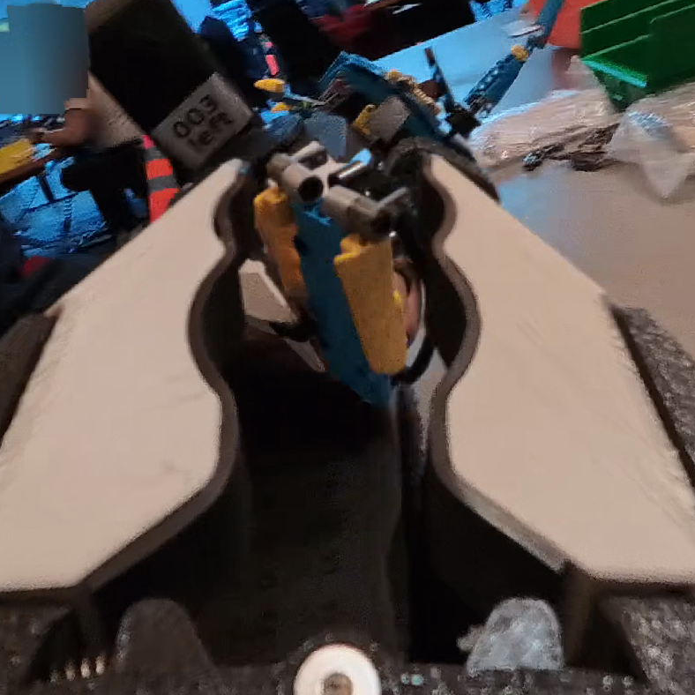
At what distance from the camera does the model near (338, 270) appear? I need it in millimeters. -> The depth is 153 millimeters.
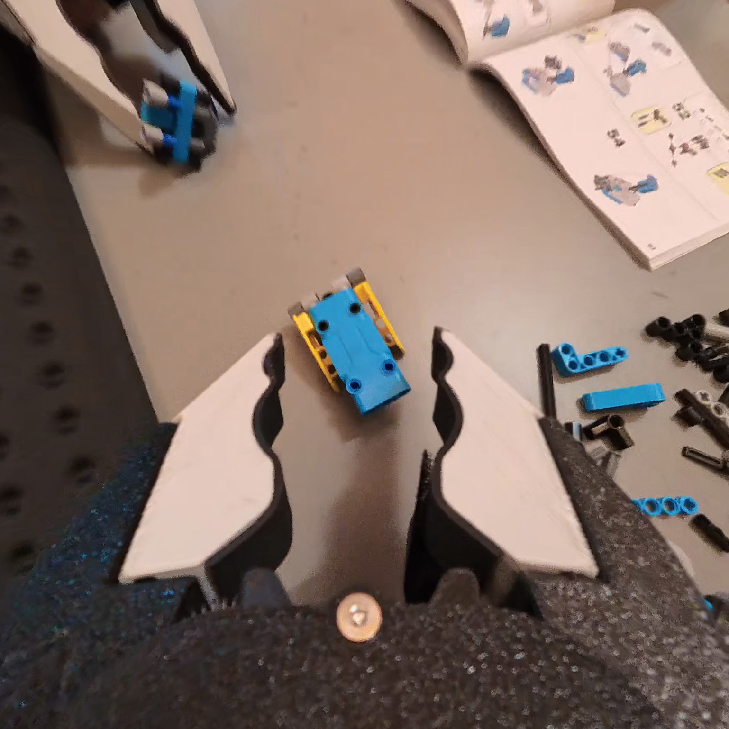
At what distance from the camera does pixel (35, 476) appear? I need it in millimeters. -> The depth is 141 millimeters.
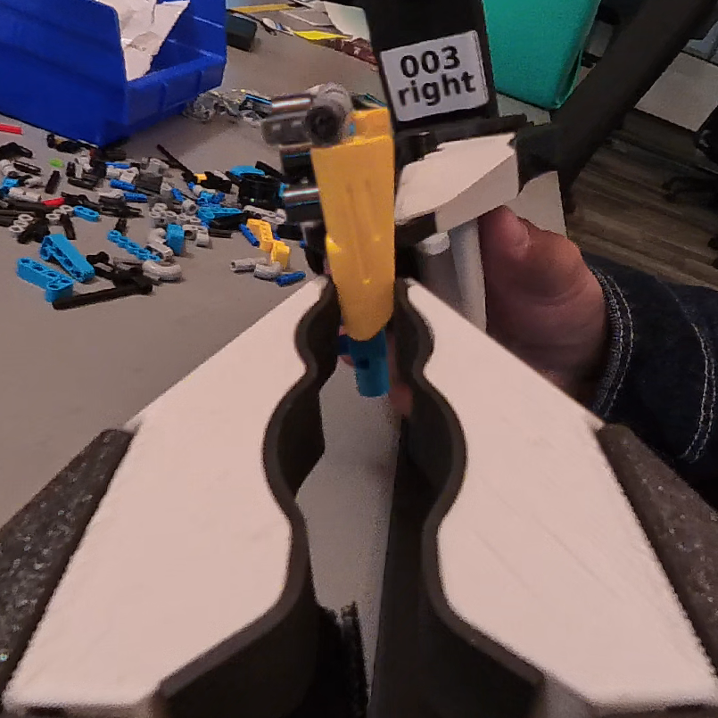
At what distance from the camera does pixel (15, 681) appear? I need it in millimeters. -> The depth is 66 millimeters.
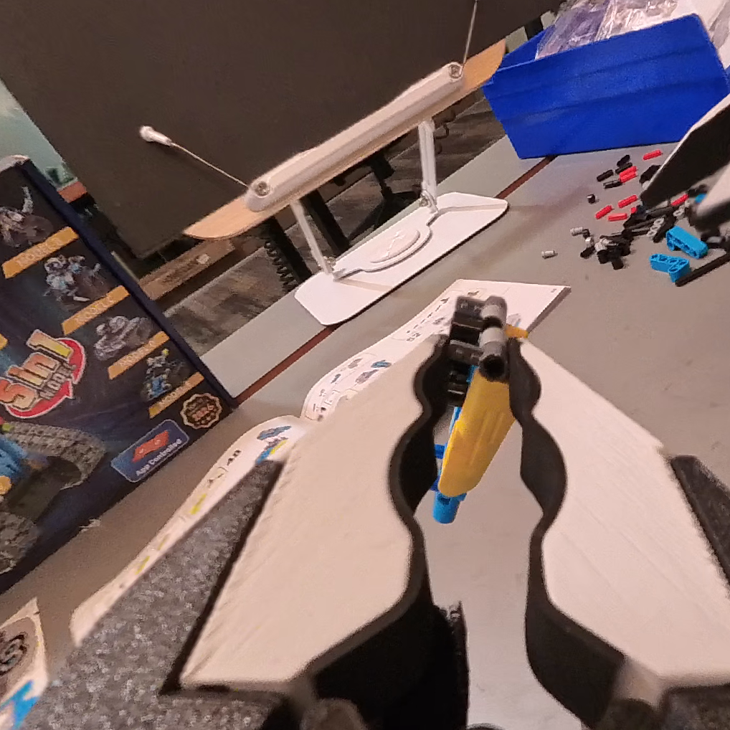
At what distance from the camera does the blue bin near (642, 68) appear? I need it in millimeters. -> The depth is 475 millimeters.
